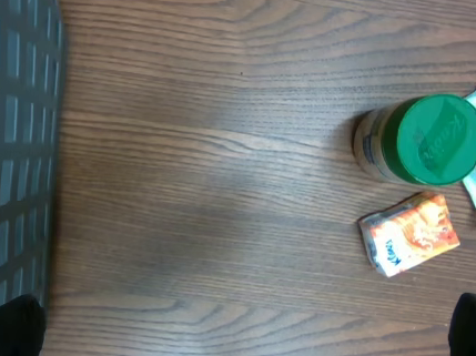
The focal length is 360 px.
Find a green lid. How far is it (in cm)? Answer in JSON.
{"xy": [432, 133], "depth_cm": 23.8}
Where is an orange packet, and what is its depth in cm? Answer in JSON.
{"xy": [407, 232], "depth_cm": 31.6}
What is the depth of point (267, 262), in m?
0.341
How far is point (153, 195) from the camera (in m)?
0.330
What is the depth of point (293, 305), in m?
0.346
